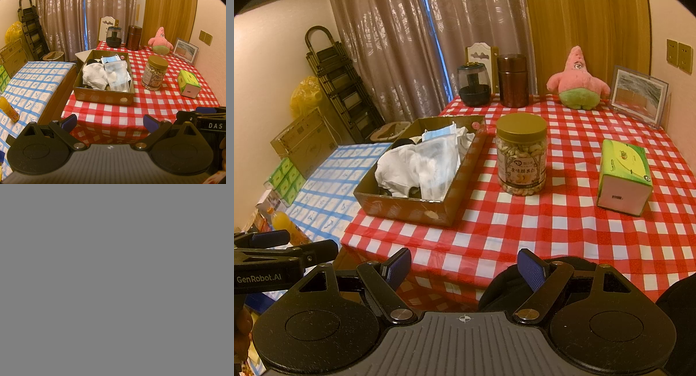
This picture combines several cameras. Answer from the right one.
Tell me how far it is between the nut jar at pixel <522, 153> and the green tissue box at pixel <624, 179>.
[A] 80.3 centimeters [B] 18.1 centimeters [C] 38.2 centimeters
B
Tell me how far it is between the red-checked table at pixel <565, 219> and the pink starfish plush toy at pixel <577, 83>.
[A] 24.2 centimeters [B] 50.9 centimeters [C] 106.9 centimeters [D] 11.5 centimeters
B
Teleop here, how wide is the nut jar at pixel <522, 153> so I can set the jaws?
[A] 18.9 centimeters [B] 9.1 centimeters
B
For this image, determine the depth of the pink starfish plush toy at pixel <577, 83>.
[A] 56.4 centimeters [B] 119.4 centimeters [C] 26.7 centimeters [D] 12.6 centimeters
A
